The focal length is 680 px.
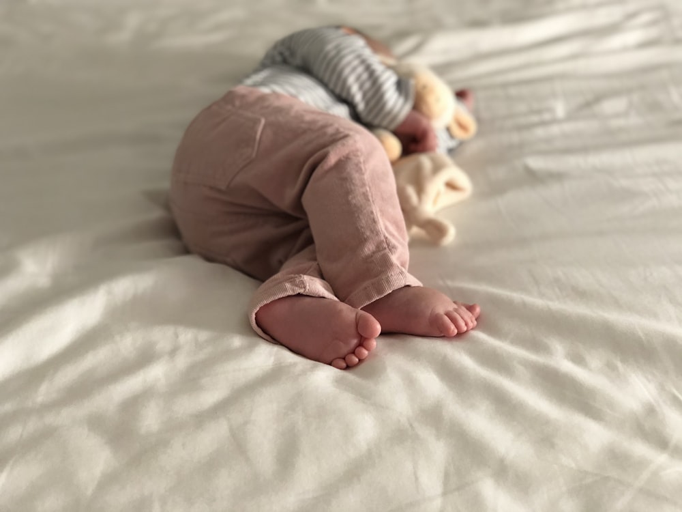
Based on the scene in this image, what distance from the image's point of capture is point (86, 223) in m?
0.93

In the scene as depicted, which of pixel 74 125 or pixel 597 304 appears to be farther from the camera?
pixel 74 125

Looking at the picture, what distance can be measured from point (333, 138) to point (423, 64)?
605mm

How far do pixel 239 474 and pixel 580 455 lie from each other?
0.27 metres

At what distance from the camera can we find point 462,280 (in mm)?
812

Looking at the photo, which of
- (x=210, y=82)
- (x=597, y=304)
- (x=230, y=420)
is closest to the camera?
(x=230, y=420)

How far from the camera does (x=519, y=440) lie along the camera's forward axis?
0.55 meters

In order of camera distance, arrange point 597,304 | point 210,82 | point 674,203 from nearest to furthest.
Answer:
1. point 597,304
2. point 674,203
3. point 210,82

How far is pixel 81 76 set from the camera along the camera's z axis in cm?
129

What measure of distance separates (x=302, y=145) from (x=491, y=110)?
526 millimetres

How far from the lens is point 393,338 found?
0.71m

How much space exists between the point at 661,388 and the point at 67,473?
1.67 feet

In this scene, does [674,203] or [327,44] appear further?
[327,44]

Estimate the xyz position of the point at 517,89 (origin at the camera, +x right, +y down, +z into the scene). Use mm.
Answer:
(325, -306, 1254)

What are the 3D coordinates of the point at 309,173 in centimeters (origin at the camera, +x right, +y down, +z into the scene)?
(-4, -10, 80)

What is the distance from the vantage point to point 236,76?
1.31 metres

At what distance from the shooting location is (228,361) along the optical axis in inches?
25.4

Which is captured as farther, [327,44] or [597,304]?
[327,44]

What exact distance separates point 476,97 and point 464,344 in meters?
0.70

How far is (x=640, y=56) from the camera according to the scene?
1.31m

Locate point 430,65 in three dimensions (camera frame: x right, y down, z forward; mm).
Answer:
(178, -381, 1364)

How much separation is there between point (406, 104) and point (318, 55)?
165 millimetres

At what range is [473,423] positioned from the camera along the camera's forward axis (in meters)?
0.57
